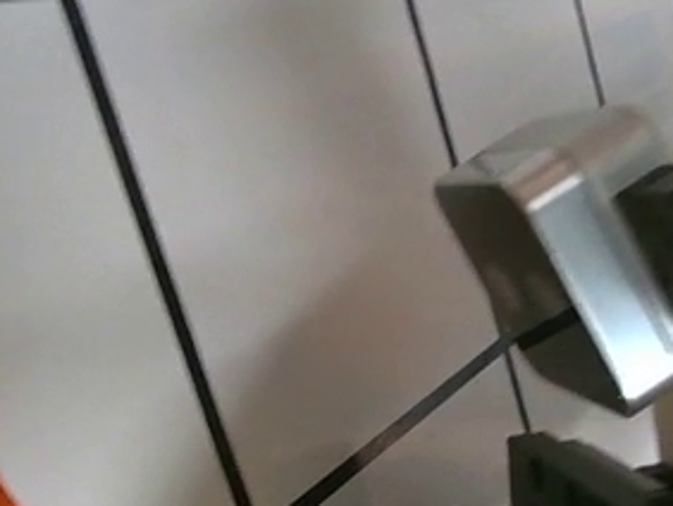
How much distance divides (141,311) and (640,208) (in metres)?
0.080

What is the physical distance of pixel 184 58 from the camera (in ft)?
0.563

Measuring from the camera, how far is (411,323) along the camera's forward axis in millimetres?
213

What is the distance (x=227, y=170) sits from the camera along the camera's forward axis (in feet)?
0.575

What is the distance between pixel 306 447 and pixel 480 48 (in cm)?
12.7

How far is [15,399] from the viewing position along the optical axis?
13.5 cm

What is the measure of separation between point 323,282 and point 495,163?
57 mm

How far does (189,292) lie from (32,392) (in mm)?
35

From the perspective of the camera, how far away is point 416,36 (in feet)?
0.759

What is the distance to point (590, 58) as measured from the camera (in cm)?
31.1

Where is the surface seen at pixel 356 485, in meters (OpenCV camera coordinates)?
(0.004, 0.048, 0.190)

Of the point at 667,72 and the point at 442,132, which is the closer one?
the point at 442,132

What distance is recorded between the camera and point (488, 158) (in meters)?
0.154

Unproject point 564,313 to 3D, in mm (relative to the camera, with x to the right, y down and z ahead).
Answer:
(34, 9, 140)

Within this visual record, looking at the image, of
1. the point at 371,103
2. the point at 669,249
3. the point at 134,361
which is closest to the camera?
the point at 669,249

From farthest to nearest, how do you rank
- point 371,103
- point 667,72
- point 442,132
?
point 667,72 → point 442,132 → point 371,103

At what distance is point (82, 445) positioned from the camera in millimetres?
142

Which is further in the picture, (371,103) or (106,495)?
(371,103)

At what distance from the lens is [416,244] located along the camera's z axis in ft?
0.718

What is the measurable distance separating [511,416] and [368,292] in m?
0.064

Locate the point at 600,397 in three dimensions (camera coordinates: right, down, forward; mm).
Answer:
(41, 22, 145)

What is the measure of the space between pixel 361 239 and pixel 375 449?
0.147 feet

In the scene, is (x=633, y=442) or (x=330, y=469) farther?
(x=633, y=442)
